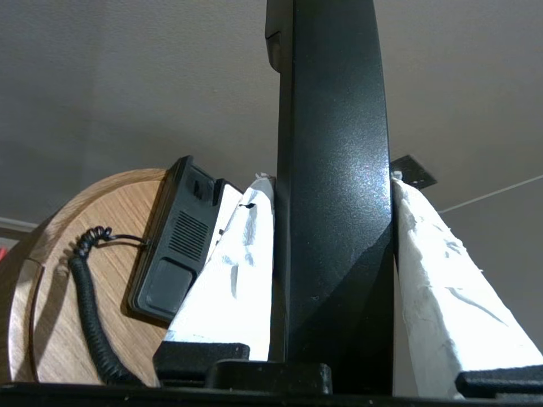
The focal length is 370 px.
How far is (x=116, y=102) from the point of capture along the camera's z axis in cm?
52.0

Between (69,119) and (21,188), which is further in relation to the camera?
(21,188)

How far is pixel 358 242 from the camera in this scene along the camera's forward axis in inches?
3.77

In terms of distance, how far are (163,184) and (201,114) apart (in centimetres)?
12.8

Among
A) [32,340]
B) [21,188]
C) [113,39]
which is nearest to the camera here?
[32,340]

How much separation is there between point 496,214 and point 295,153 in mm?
1001

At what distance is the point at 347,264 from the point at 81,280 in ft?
1.185

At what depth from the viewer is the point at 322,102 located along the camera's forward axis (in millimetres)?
108

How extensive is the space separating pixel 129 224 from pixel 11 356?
6.82 inches

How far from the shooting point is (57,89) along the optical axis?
0.488 meters

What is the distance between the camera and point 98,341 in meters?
0.368

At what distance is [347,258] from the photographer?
9.4 cm

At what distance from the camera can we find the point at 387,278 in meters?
0.093

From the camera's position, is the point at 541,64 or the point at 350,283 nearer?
the point at 350,283

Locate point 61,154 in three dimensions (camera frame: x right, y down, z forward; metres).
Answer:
(-0.337, -0.080, 0.615)

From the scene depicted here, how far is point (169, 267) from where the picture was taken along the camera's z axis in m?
0.438

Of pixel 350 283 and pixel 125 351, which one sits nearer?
pixel 350 283

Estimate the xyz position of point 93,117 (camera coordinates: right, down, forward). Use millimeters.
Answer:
(-254, -123, 545)

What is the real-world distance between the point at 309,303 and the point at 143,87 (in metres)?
0.479

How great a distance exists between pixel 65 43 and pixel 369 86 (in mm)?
434

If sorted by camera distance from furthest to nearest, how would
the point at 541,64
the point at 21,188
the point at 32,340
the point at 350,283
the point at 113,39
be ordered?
1. the point at 21,188
2. the point at 541,64
3. the point at 113,39
4. the point at 32,340
5. the point at 350,283

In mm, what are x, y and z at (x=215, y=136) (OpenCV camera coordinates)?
(-89, -110, 612)

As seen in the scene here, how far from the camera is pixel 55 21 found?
0.402 m
